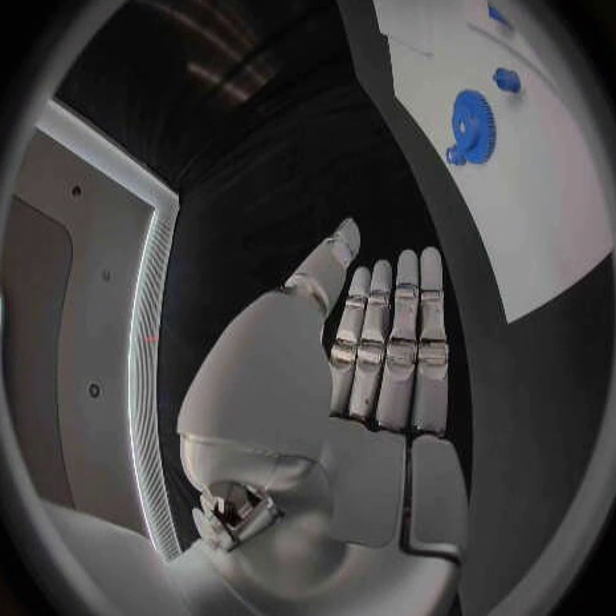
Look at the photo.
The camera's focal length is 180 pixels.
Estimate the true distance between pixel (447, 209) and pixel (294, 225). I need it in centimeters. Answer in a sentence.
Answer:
Pixel (447, 209) and pixel (294, 225) are 61.9 cm apart.
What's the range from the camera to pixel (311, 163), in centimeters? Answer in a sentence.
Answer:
Pixel (311, 163) is at a depth of 77.3 cm.
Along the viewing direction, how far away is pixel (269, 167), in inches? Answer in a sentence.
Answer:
Pixel (269, 167) appears at a camera distance of 34.9 in.
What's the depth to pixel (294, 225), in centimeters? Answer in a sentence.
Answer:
From the viewpoint of this photo, pixel (294, 225) is 74.7 cm away.
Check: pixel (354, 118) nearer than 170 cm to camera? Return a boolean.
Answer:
true
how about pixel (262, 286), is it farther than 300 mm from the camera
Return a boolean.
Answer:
true
